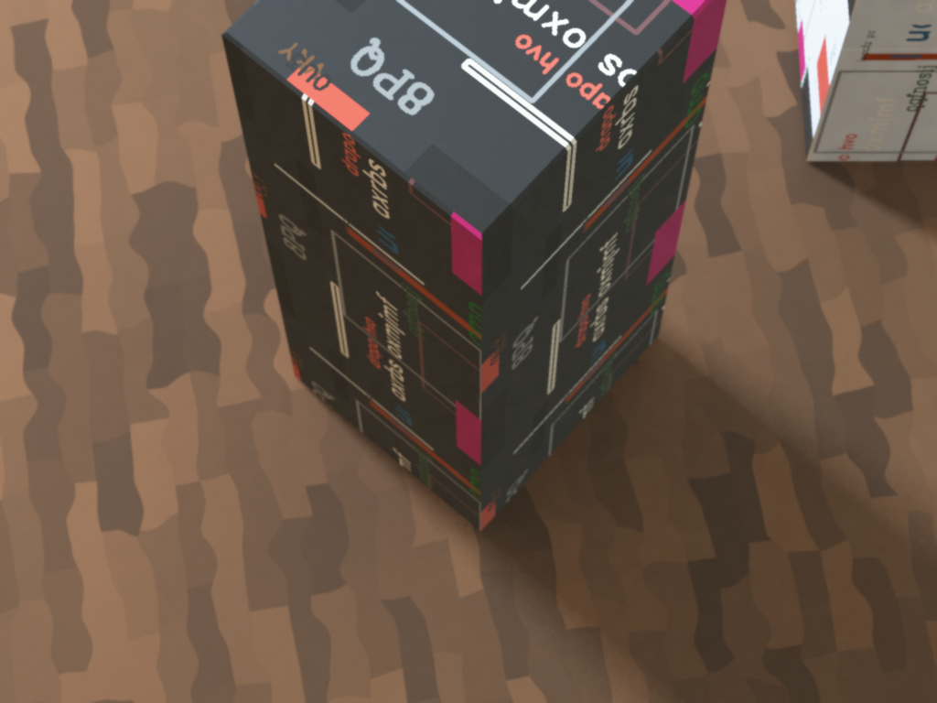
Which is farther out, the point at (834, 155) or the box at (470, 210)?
The point at (834, 155).

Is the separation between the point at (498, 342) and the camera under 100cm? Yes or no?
Yes.

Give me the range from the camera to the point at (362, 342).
~53cm.

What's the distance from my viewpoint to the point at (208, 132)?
~63cm.

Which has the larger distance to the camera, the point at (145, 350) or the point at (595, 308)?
The point at (145, 350).

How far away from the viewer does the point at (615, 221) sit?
~49cm.

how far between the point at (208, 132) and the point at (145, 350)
~7cm.

